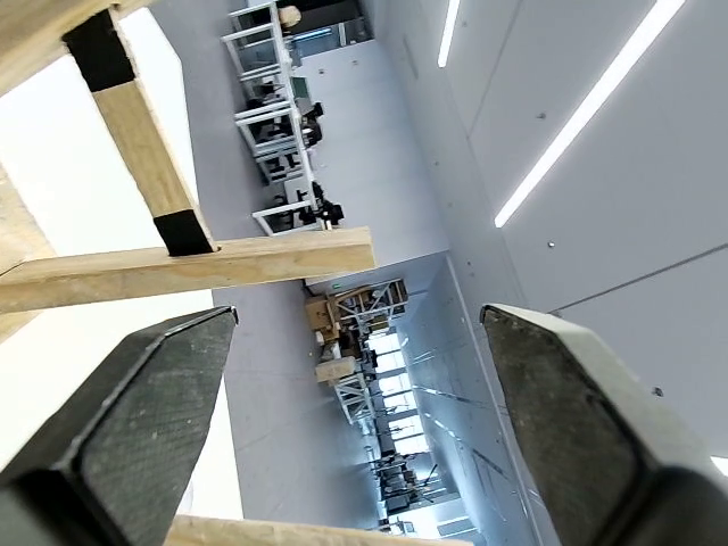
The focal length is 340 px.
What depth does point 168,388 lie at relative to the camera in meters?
0.07

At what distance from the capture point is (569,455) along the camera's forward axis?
0.06 m

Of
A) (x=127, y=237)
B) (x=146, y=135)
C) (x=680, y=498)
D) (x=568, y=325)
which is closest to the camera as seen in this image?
(x=680, y=498)

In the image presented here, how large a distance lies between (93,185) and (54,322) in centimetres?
14.9

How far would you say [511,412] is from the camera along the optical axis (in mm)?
87

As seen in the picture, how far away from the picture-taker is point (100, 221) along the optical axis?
0.32 metres

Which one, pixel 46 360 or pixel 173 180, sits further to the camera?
pixel 46 360

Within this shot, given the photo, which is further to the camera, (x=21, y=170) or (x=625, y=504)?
(x=21, y=170)

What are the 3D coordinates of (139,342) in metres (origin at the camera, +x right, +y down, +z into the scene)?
(-0.043, 0.009, 0.068)

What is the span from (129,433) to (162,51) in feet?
2.31

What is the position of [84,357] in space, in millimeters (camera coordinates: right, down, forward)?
(-203, 46, 256)

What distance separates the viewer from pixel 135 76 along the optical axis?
0.16 m

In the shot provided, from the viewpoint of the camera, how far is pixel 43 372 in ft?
0.72

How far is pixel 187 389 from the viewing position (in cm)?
7.6

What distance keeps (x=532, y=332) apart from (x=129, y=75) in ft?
0.64

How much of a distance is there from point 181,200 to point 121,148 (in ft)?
0.11

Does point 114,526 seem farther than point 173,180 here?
No

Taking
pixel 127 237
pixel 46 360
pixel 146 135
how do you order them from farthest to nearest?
pixel 127 237 → pixel 46 360 → pixel 146 135

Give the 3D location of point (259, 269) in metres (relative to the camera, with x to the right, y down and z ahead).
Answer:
(-0.049, -0.013, 0.171)

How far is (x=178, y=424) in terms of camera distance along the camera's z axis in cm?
7.2

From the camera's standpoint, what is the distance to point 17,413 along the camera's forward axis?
0.20 meters

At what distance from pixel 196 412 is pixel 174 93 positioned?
65.2cm

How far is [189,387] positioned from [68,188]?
12.35 inches
